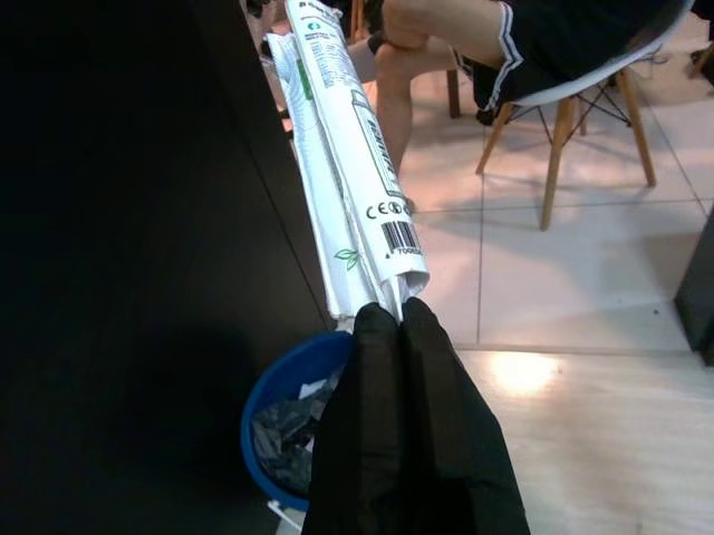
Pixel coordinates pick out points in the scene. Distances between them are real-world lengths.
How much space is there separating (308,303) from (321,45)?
0.829 meters

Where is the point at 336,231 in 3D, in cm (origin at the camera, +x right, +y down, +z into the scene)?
(-0.7, -1.0, 13.2)

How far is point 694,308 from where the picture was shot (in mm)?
902

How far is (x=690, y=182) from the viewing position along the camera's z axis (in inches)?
49.94

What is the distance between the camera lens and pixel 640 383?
2.870 ft

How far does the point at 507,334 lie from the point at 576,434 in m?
0.256

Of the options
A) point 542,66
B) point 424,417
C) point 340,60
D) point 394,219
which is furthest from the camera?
point 542,66

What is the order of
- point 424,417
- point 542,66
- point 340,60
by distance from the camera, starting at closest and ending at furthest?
1. point 424,417
2. point 340,60
3. point 542,66

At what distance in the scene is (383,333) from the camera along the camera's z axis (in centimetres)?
8.8

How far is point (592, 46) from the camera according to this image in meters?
0.945

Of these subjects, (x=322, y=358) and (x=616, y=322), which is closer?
(x=322, y=358)

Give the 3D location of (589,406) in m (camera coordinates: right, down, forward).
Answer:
(0.437, 0.268, 0.869)

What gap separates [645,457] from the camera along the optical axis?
2.581ft

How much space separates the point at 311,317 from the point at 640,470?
665mm

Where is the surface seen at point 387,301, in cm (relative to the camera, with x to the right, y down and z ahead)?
(0.6, 0.8, 11.0)

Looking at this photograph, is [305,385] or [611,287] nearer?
[305,385]

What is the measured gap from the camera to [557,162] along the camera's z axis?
117.4 cm

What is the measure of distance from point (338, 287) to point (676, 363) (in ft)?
3.296

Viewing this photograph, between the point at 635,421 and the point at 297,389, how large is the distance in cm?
61.9

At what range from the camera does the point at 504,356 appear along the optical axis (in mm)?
993

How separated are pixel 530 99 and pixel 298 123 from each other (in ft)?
3.301

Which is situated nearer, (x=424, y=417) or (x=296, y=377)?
(x=424, y=417)

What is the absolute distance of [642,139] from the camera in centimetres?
121.9
